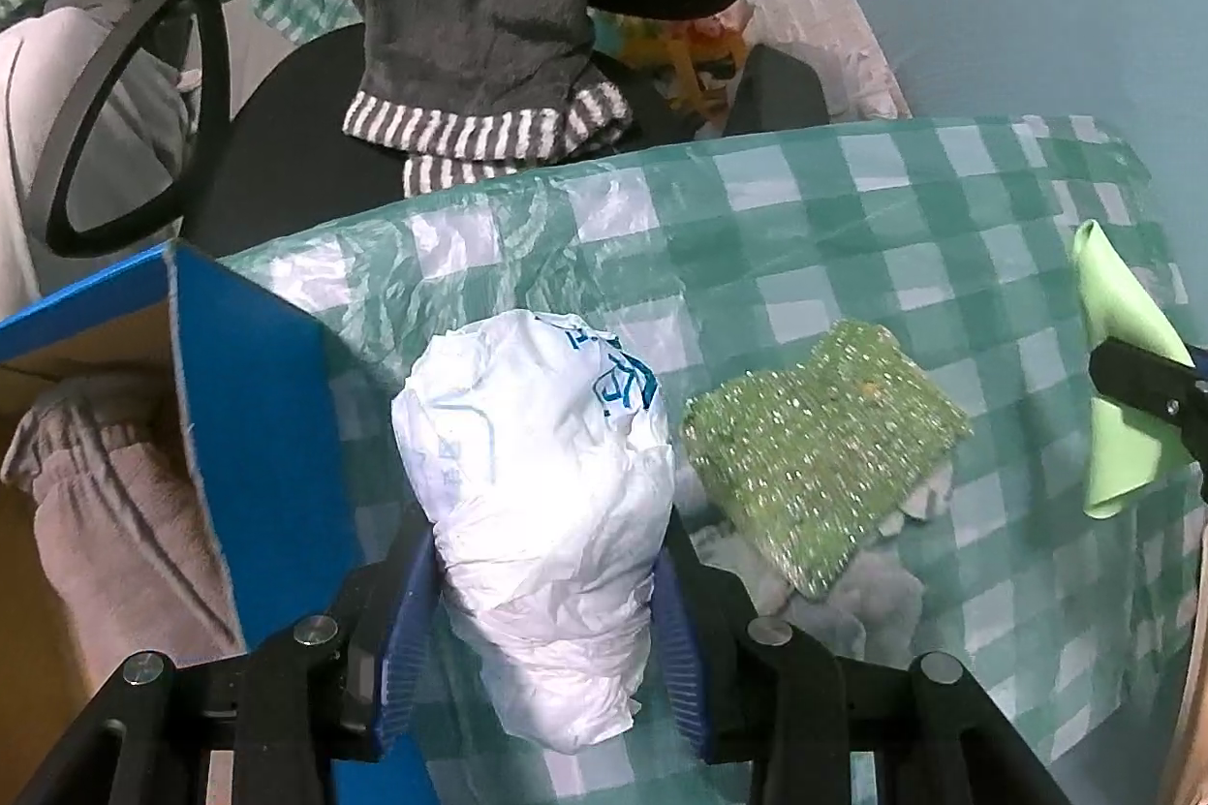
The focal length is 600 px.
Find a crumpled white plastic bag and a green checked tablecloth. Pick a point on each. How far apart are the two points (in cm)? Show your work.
Crumpled white plastic bag: pixel (542, 486), depth ≈ 9.3 cm
Green checked tablecloth: pixel (882, 234), depth ≈ 24.7 cm
Difference in the image plane ≈ 18.3 cm
Depth difference = 24.7 - 9.3 = 15.4 cm
Total distance = sqrt(difference in the image plane^2 + depth difference^2) = sqrt(18.3^2 + 15.4^2) = 23.9 cm
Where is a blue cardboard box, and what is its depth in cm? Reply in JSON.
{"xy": [262, 409], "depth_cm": 17.4}
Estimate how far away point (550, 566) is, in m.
0.091
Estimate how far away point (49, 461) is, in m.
0.187
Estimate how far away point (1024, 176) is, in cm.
24.8
